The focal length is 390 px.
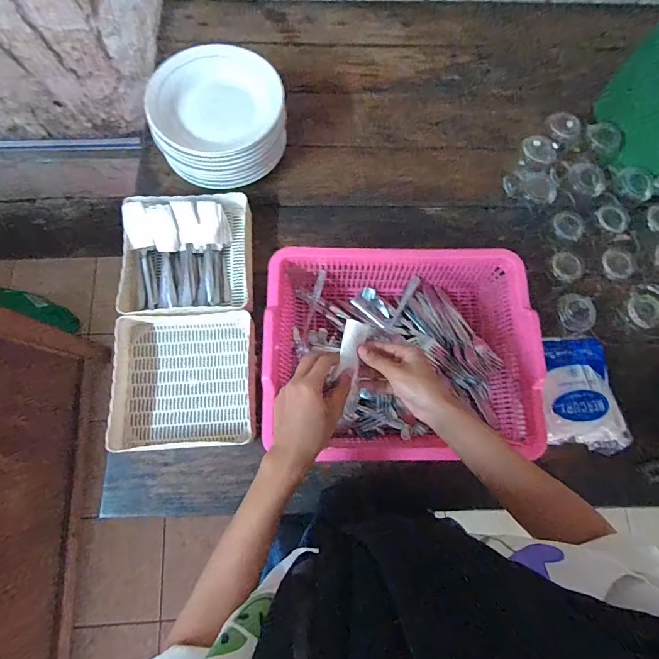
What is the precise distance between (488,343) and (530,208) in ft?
0.917

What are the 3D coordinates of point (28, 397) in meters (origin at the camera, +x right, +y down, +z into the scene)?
(-0.764, 0.173, 0.999)

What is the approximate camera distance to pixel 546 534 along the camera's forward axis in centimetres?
39.8

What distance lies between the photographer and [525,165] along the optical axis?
731mm

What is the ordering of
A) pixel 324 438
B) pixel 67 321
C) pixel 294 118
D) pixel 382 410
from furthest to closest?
pixel 67 321 > pixel 294 118 > pixel 382 410 > pixel 324 438

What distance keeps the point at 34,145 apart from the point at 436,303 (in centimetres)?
150.0

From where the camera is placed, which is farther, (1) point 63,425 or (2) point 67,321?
(2) point 67,321

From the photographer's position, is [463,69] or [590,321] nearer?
[590,321]

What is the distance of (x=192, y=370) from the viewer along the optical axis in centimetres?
67.2

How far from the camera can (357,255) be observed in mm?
621

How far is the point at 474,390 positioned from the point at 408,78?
0.659 metres

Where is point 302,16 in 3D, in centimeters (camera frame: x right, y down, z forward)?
(-6.1, -69.2, 86.9)

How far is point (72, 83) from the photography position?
1149 mm

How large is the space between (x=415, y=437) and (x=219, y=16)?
3.199 ft

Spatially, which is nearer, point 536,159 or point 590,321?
point 590,321

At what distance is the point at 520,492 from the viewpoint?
1.335 ft

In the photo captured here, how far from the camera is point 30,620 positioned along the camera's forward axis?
3.152ft

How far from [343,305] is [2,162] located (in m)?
1.486

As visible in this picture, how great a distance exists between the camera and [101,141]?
4.432 ft

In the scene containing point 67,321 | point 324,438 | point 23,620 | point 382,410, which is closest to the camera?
point 324,438

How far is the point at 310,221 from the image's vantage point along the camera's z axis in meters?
0.749

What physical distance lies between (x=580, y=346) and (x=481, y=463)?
338mm

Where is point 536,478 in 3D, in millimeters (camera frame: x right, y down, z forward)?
(213, 154, 405)
